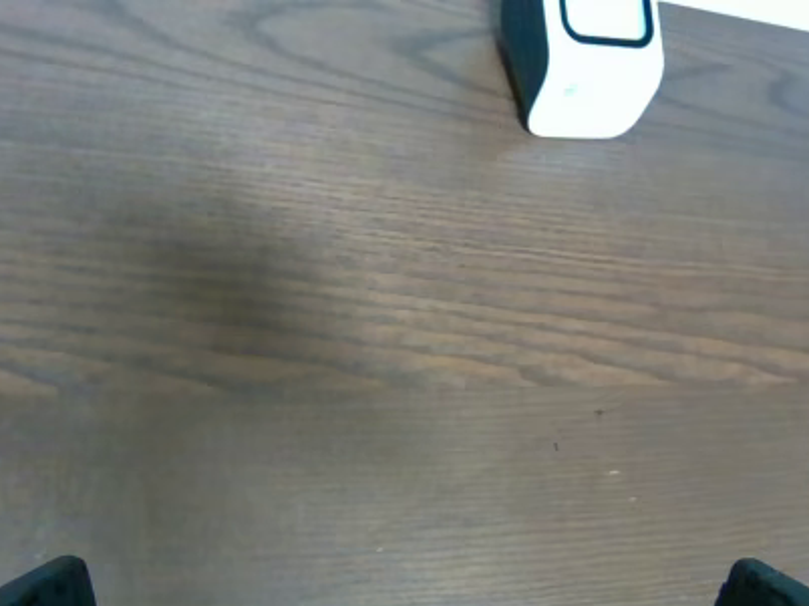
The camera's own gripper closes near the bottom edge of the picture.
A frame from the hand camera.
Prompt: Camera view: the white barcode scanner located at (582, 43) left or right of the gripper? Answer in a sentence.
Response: Relative to the end effector, the white barcode scanner located at (582, 43) falls on the right.

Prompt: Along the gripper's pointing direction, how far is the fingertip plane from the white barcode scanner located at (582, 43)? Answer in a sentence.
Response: Looking down the gripper's axis, the fingertips are behind the white barcode scanner located at (582, 43) by 0.380 metres.

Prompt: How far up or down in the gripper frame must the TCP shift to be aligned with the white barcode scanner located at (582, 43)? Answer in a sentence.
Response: In the gripper frame, the vertical correction needed to align with the white barcode scanner located at (582, 43) is 0.073 metres up.

